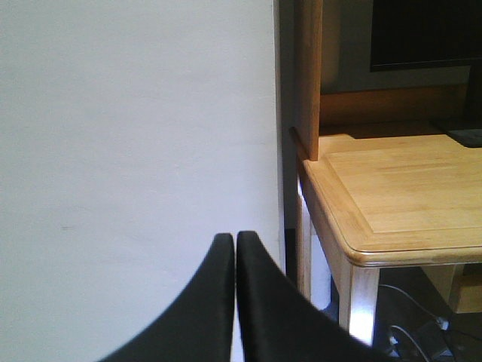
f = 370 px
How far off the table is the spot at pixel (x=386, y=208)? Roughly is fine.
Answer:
0 mm.
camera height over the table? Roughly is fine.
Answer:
283 mm.
